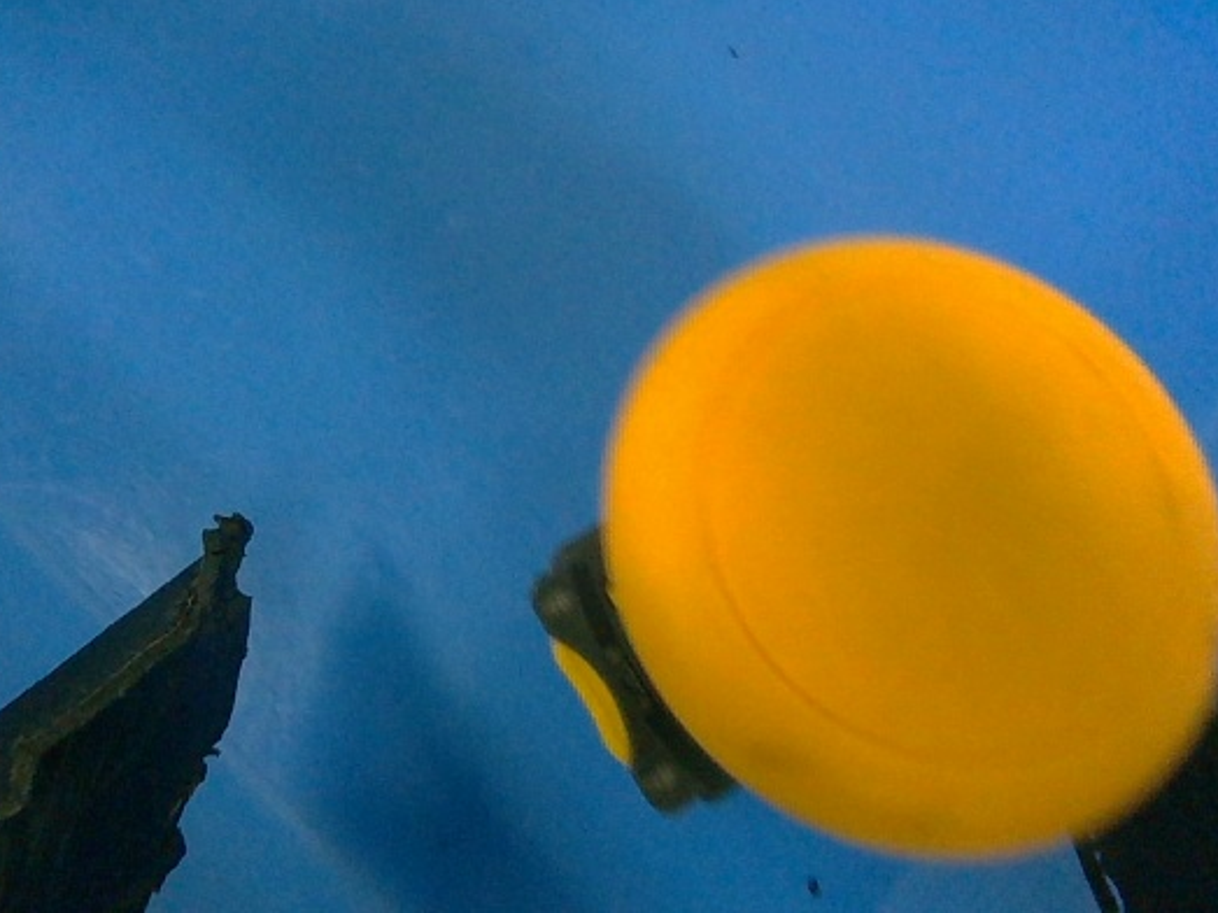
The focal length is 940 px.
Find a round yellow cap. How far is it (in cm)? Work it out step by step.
Location: (921, 557)
Endpoints: (917, 241), (917, 851)
Apparent size = 851 - 241 = 610 px
Real size: about 4.1 cm
Depth = focal length * real size / apparent size = 940 * 4.1 / 610 = 6.3 cm
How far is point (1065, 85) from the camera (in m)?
0.154
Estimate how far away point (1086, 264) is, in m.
0.143
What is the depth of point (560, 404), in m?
0.132
